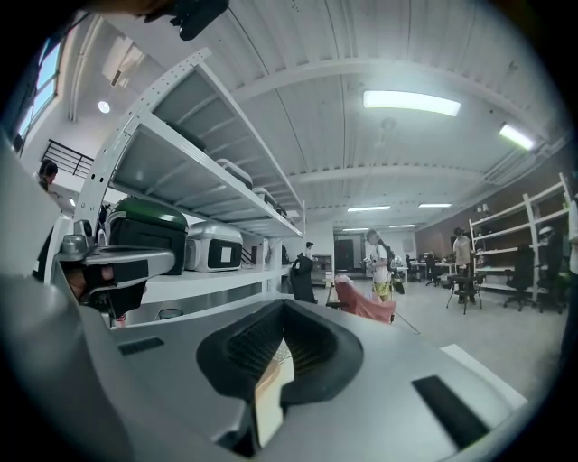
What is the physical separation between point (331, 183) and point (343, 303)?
103.12 inches

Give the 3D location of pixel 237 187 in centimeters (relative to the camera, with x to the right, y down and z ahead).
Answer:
(-21.9, -20.6, 57.1)

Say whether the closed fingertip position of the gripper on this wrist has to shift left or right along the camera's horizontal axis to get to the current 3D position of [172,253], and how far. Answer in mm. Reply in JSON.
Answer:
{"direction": "left", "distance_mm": 386}

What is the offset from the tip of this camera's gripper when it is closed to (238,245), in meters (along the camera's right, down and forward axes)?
(-0.275, 0.021, 0.663)

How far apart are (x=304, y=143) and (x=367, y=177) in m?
1.41

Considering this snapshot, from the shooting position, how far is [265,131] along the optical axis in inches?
66.89

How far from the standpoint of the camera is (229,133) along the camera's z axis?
2.278ft

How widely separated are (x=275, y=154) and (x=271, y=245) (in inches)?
62.60

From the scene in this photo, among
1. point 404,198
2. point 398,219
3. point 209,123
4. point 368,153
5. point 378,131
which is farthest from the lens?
point 398,219

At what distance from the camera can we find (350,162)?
2290mm

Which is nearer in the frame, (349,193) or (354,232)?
(349,193)

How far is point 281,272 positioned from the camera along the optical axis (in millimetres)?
1015

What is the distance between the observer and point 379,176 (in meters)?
2.31

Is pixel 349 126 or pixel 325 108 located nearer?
pixel 325 108

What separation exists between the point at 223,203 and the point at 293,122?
159.9 centimetres

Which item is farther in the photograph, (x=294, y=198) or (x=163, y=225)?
(x=294, y=198)

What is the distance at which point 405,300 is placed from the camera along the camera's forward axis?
2.50m

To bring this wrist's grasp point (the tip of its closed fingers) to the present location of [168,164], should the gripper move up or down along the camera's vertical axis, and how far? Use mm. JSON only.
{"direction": "up", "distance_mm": 309}

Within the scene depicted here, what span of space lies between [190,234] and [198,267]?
176mm

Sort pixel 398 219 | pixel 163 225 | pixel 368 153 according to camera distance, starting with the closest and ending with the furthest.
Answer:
pixel 163 225, pixel 368 153, pixel 398 219

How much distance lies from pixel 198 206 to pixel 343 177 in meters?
2.56

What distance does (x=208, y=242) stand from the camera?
0.59 meters

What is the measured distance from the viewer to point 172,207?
76.0 cm

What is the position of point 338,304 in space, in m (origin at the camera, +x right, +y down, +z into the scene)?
(0.550, 0.770, 1.323)

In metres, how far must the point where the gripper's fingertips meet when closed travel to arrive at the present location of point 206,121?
0.96

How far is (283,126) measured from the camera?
162.5cm

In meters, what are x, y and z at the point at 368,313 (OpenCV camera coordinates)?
(0.904, 0.900, 1.264)
